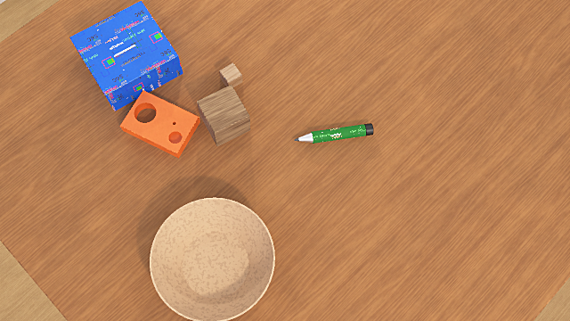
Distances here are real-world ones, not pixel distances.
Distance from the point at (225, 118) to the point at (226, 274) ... 0.23 m
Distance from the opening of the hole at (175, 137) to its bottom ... 0.01 m
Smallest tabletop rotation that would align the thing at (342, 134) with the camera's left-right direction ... 10°
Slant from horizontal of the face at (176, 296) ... 58°
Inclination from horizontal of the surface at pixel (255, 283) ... 57°
